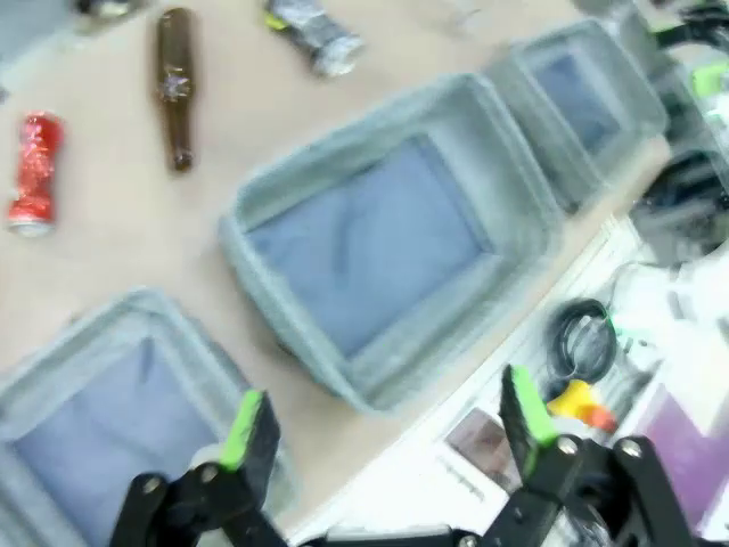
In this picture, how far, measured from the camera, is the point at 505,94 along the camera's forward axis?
1.535ft

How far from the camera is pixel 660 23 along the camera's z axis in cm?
101.5

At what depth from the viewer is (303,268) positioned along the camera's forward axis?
40.1 cm

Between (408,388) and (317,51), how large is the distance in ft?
1.193

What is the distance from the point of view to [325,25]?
1.319ft

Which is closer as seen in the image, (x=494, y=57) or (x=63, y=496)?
(x=63, y=496)

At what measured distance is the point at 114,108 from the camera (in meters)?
0.364

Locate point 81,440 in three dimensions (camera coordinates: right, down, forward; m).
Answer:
(-0.271, 0.154, 0.310)

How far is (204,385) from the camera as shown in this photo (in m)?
0.352

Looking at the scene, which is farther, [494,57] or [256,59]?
[494,57]

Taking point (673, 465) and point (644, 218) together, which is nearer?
point (673, 465)

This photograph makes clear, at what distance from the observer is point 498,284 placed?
17.43 inches

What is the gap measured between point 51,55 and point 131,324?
353 millimetres

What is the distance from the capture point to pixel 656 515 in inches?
2.46

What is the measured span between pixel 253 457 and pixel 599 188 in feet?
1.649

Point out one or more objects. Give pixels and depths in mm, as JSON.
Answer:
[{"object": "black can", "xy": [316, 34], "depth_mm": 401}, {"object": "red can", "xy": [34, 171], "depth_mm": 296}]

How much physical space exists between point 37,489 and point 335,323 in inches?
14.33

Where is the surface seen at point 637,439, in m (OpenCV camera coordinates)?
(0.071, 0.041, 0.085)
